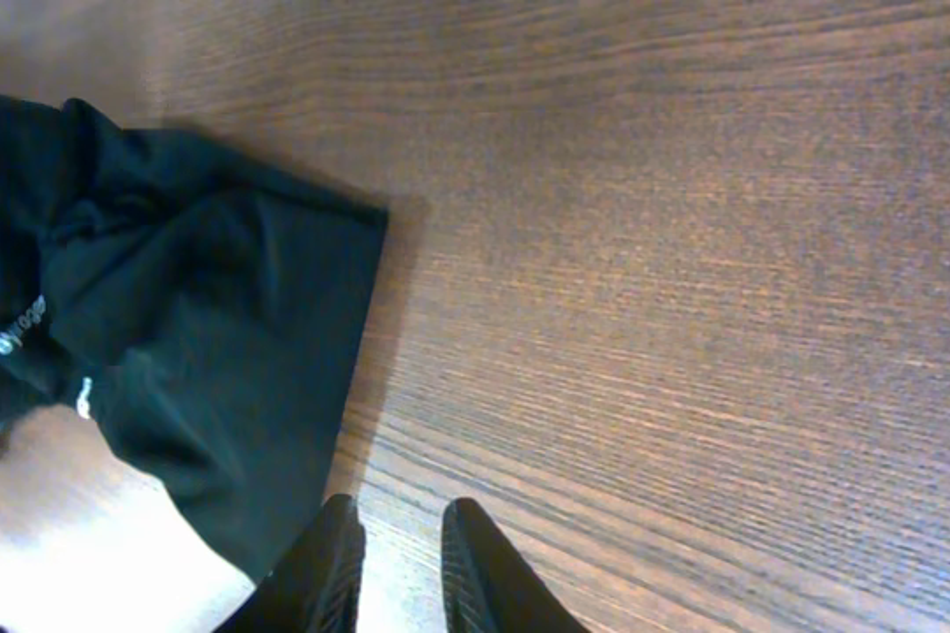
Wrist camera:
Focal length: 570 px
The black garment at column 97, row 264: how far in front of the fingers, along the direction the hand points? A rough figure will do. ~0.22m
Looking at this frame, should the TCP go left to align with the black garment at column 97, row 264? yes
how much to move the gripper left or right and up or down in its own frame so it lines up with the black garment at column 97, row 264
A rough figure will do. left by 0.16m, down by 0.03m
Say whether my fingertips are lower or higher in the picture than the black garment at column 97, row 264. lower
